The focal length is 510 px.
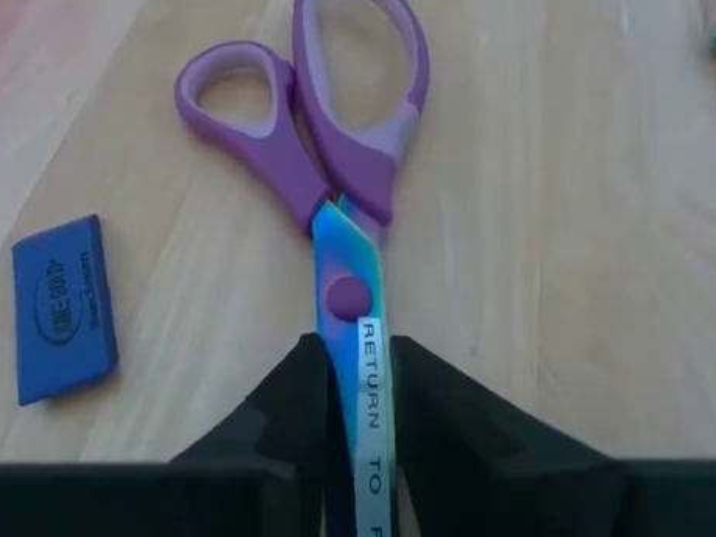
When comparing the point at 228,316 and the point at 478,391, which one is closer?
the point at 478,391

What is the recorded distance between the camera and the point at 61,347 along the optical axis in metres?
0.109

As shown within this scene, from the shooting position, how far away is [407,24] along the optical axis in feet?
0.491

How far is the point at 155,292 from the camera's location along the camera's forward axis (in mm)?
122

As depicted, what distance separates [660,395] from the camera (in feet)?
0.355

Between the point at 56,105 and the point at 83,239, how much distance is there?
6.1 centimetres

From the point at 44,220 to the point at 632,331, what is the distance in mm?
151

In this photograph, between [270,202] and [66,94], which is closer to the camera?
[270,202]

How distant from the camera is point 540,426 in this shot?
0.069m

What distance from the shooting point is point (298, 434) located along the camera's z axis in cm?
6.5

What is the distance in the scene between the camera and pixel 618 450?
103 millimetres

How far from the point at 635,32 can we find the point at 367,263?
119 millimetres

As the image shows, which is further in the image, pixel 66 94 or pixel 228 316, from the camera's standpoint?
pixel 66 94

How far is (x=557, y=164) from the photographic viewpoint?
5.41 inches

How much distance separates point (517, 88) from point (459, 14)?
3.7cm

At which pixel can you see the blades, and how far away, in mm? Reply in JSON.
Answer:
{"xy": [361, 401], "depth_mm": 96}

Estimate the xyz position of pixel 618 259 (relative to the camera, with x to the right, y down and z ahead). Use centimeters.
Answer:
(6.1, -0.2, 12.3)

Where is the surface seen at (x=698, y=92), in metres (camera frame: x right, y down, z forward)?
(0.094, -0.049, 0.148)
